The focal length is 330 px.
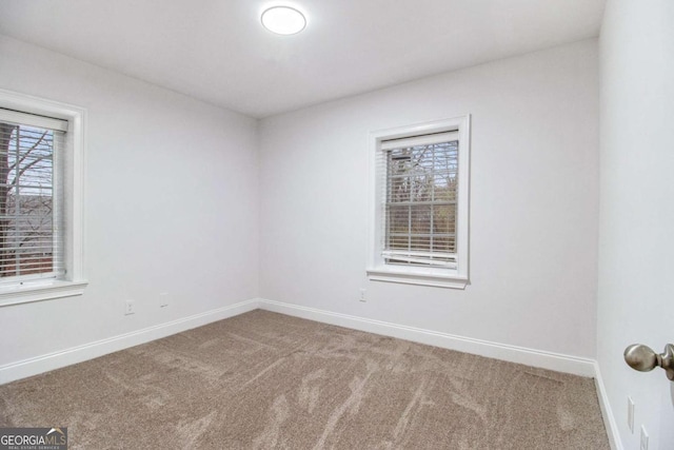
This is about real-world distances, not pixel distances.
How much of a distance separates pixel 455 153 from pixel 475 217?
0.67 metres

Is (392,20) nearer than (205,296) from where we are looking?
Yes

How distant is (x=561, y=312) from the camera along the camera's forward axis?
2602mm

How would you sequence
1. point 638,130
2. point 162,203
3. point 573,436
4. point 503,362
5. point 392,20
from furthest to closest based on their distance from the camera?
point 162,203
point 503,362
point 392,20
point 573,436
point 638,130

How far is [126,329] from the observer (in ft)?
10.3

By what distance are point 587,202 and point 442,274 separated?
1.26 m

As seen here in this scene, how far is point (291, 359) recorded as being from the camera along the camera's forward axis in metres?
2.86

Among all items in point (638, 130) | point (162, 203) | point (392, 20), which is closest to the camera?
point (638, 130)

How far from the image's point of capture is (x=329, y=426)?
76.4 inches

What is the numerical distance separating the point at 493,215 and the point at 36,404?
3.61 m

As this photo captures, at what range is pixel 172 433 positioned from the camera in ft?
6.12

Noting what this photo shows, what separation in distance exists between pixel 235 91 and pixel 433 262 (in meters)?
2.74

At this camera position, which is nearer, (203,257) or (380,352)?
(380,352)

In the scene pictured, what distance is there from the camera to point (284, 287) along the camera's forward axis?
4273 millimetres

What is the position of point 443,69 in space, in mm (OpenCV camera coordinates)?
(977, -1425, 3023)

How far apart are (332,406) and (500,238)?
1.92 metres

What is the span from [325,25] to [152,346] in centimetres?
319

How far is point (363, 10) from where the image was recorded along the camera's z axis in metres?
2.17

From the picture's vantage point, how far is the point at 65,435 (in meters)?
1.83

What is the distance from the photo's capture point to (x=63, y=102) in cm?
274

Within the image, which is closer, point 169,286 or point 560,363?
point 560,363

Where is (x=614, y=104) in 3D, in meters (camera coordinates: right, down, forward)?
(1.57, -0.68, 1.87)

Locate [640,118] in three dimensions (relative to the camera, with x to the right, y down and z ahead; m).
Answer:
(1.21, -0.42, 1.31)
